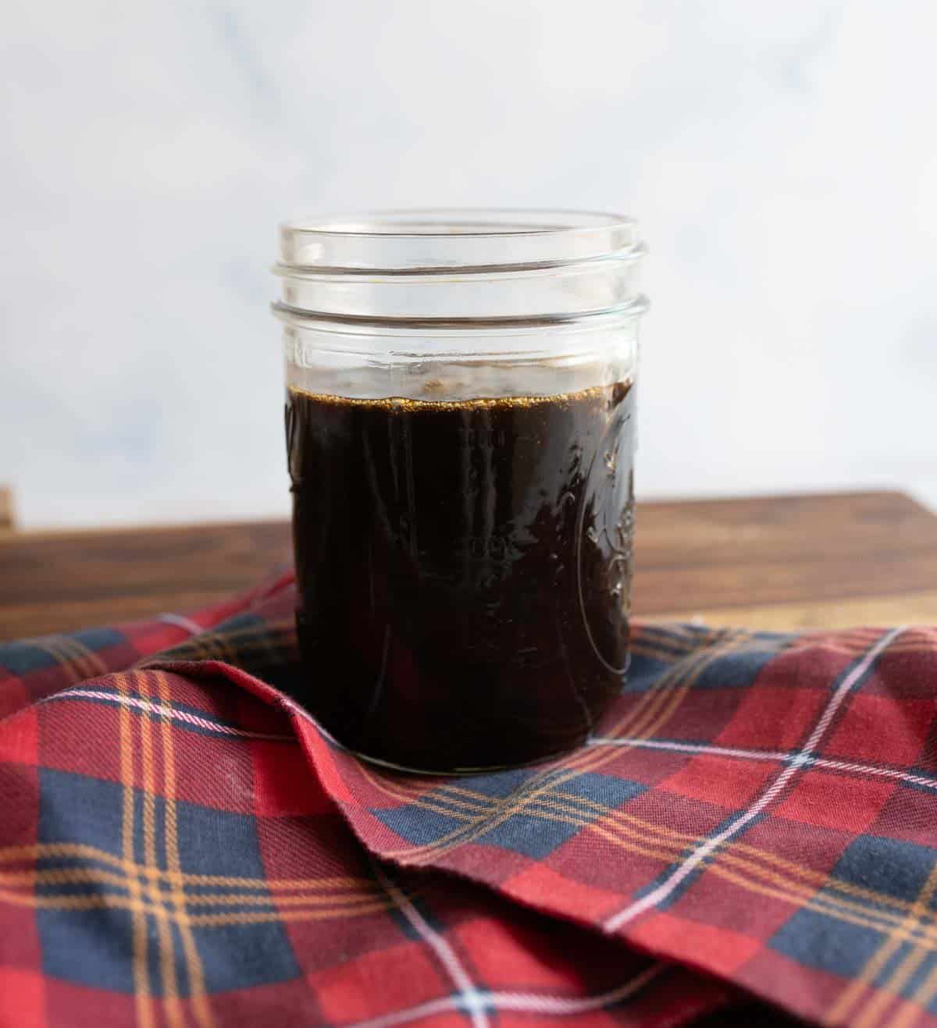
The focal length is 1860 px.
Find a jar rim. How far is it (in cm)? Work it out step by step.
Location: (451, 239)
Opposite edges: (282, 242), (637, 232)
Size in the image = √((637 − 282)² + (242 − 232)²) = 355 px
Real size ≈ 7.9 cm
Depth = focal length × real size / size in the image = 1860 × 7.9 / 355 = 41.4 cm
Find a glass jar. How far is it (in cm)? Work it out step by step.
Location: (463, 477)
Opposite edges: (459, 214), (463, 769)
Size in the image = √((463 − 459)² + (769 − 214)²) = 555 px
Real size ≈ 12.4 cm
Depth = focal length × real size / size in the image = 1860 × 12.4 / 555 = 41.6 cm
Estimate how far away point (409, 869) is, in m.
0.38
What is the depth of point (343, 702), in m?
0.44
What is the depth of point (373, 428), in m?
0.40
